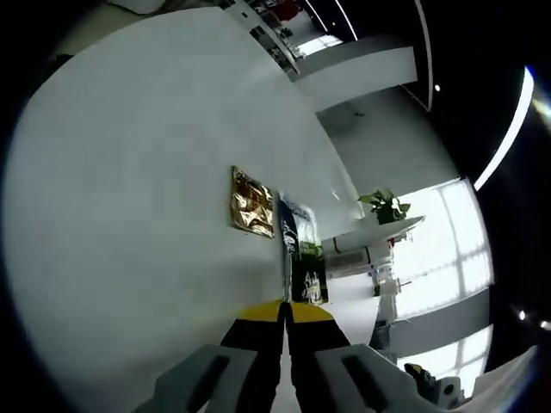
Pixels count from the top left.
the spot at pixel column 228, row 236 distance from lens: 0.131 m
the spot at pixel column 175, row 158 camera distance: 0.103 m
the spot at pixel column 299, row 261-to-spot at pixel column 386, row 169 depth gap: 2.101 m
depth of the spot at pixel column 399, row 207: 1.055 m
